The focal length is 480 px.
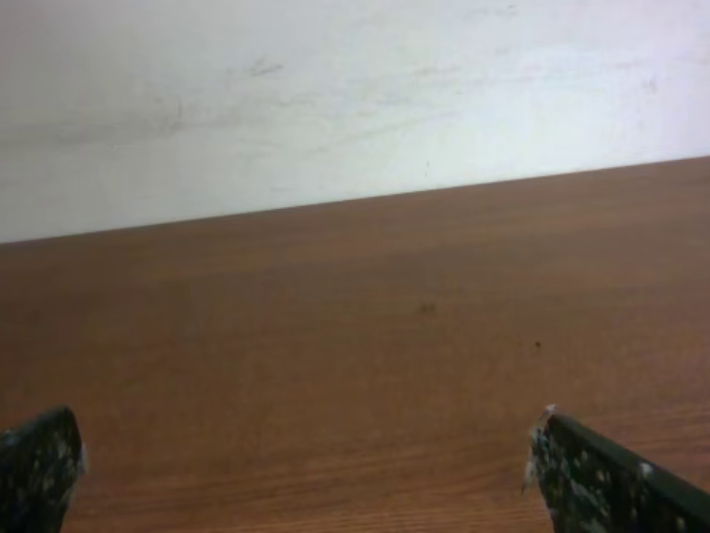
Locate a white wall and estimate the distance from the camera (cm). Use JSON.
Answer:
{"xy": [289, 104], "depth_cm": 55.9}

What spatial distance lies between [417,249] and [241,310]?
189 millimetres

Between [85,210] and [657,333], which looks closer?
[657,333]

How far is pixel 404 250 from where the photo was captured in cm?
49.8

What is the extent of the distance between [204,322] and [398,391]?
18.8cm

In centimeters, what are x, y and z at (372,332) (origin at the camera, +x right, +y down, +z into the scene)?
(1.3, 5.3, 38.9)

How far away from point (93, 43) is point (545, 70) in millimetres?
512

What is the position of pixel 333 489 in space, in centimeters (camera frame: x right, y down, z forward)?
(-1.2, 12.6, 27.0)

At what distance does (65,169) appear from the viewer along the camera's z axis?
1.871 feet

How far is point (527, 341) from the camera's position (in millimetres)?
366

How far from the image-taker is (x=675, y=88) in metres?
0.598

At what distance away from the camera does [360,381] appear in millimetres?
342

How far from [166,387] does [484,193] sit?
43.4cm

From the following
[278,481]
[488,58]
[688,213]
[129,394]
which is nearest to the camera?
[278,481]

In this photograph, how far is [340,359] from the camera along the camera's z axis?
364 millimetres

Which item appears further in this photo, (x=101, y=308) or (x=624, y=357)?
(x=101, y=308)

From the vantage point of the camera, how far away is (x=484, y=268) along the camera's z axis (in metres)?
0.458

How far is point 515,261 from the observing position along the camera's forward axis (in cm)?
46.4
